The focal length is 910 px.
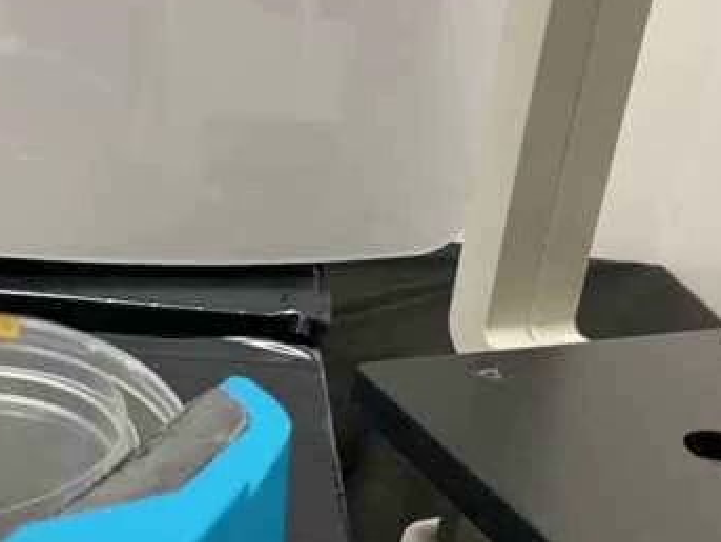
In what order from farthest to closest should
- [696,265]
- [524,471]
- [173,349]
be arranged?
[696,265] > [173,349] > [524,471]

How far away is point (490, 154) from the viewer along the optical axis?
0.318m

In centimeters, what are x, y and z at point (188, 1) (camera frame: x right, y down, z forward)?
(-6.6, -10.4, 35.2)

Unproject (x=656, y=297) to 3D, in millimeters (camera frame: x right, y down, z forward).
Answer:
(308, 29, 1005)

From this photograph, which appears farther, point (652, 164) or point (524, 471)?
point (652, 164)

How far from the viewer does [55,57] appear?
0.345 meters

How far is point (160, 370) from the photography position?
0.292 meters

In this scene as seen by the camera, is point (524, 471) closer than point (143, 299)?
Yes

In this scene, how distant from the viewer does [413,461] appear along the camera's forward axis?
24.1 cm

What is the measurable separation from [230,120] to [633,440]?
0.681 ft

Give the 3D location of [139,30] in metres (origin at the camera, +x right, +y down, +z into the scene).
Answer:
(-0.085, -0.093, 0.350)

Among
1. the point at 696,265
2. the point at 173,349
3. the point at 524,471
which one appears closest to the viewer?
the point at 524,471

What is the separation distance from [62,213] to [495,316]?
179mm

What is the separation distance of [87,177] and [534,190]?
177mm

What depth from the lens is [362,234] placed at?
1.349ft

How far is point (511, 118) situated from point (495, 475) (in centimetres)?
13.4

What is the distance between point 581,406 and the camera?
0.851 ft

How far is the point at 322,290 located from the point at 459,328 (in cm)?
7.6

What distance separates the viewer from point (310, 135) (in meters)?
0.386

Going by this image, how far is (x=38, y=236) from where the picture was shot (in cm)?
36.9

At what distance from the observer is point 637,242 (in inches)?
43.73

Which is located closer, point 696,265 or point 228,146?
point 228,146

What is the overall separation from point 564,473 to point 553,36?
14.2 cm
